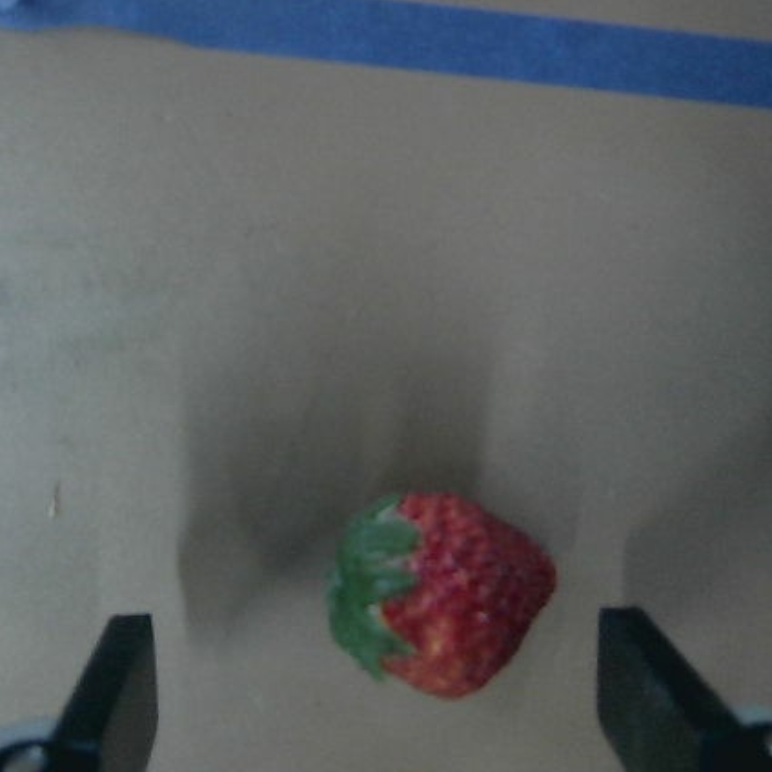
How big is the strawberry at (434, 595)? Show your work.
Actual size: about 3.2 cm
Edges: (342, 539), (518, 646)
Size in pixels = sqrt((518 - 342)^2 + (646 - 539)^2) = 206 px
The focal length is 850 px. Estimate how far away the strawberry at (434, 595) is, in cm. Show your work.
Distance = focal length * actual size / size in pixels = 850 * 3.2 / 206 = 13.2 cm
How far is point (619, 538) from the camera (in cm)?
15.3
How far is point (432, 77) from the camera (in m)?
0.132
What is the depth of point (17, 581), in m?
0.155
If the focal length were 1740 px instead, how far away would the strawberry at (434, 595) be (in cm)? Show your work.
Distance = focal length * actual size / size in pixels = 1740 * 3.2 / 206 = 27.0 cm
